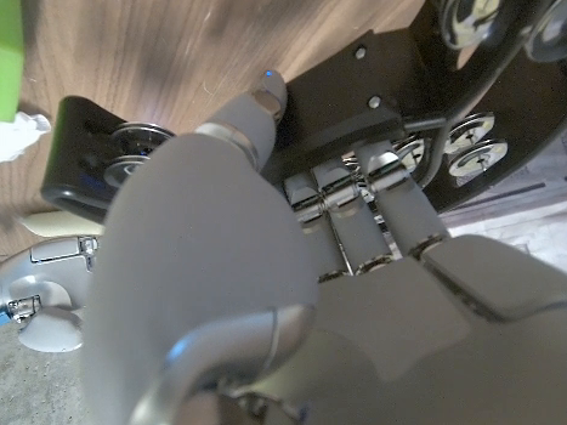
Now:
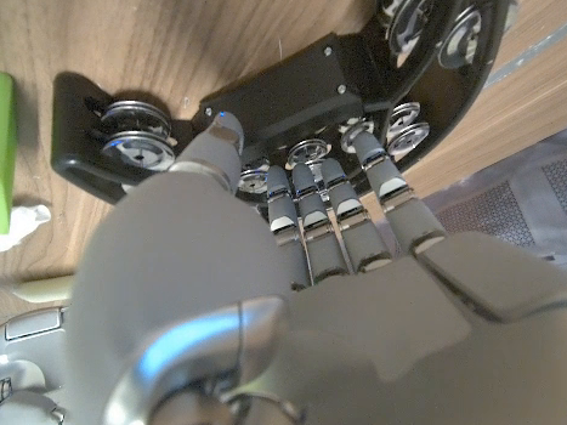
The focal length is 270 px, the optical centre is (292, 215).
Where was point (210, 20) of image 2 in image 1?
out of view
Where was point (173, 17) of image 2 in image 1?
out of view
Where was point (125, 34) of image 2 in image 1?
out of view
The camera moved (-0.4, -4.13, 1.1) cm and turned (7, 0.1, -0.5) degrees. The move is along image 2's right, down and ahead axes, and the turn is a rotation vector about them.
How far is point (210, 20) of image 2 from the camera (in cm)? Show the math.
Match in image 1: out of view, so can't triangulate
Depth by eye ~ 12.5 cm
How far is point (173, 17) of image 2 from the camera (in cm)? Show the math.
Match in image 1: out of view, so can't triangulate
Depth by eye ~ 12.0 cm
